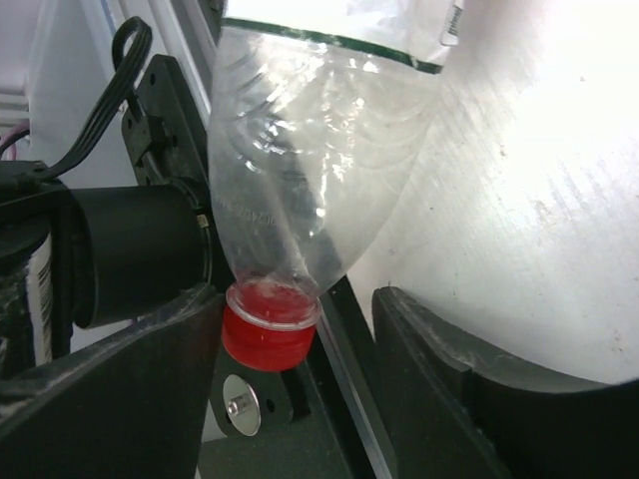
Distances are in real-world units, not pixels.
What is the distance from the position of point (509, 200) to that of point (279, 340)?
3.12 inches

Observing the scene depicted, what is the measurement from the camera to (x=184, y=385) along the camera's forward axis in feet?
0.341

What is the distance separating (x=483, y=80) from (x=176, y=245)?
135 mm

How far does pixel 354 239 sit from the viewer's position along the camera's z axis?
12.3 centimetres

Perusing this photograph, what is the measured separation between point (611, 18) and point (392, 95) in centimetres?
5.2

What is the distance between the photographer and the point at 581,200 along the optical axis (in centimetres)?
10.8

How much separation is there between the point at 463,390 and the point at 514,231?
0.066 m

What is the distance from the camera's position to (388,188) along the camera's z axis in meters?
0.119

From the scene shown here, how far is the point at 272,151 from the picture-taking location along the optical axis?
0.112 metres

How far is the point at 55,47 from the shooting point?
363 millimetres

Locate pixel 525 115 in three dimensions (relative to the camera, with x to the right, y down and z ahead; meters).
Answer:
(0.054, -0.033, 0.115)

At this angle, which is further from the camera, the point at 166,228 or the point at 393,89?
the point at 166,228

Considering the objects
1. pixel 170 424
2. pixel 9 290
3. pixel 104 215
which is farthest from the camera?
pixel 104 215

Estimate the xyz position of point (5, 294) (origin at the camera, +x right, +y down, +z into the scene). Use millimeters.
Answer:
(-94, 17, 125)

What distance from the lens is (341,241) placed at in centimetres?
12.2

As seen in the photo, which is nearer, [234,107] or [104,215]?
[234,107]

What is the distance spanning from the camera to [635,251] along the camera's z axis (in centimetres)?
10.2
